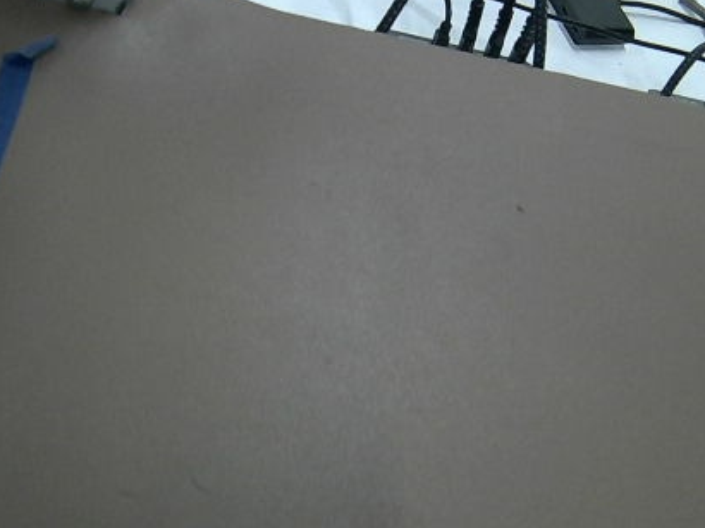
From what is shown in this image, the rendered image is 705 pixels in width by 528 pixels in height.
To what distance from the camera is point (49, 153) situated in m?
0.254

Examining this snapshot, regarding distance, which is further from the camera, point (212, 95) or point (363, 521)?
point (212, 95)

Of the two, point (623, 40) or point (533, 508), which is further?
point (623, 40)

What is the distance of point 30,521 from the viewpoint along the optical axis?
0.196 metres

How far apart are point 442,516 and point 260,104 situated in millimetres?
157

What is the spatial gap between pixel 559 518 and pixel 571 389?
44 millimetres

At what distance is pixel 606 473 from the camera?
0.251 metres

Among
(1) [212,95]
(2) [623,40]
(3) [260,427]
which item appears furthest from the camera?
(2) [623,40]

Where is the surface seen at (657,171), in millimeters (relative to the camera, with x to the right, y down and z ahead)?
(126, -39, 334)

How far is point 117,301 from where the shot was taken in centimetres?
23.4

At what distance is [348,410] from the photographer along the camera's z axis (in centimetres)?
23.7

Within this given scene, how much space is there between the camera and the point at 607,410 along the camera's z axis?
0.264 metres

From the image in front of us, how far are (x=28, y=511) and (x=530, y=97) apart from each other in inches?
9.76

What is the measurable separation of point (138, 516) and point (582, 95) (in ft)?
0.826

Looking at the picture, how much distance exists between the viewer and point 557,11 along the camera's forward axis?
549 millimetres

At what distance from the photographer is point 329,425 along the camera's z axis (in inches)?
9.18

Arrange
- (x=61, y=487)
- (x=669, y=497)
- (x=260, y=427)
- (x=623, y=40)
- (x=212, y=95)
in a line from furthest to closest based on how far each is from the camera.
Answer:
1. (x=623, y=40)
2. (x=212, y=95)
3. (x=669, y=497)
4. (x=260, y=427)
5. (x=61, y=487)

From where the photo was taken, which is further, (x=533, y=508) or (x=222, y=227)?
(x=222, y=227)

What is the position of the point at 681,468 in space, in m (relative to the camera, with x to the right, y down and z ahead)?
(0.106, 0.066, 0.261)

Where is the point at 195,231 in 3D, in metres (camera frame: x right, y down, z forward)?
(-0.051, -0.011, 0.255)

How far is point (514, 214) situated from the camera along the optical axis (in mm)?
299

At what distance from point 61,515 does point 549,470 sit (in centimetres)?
14.2

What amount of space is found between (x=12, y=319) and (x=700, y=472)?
218mm
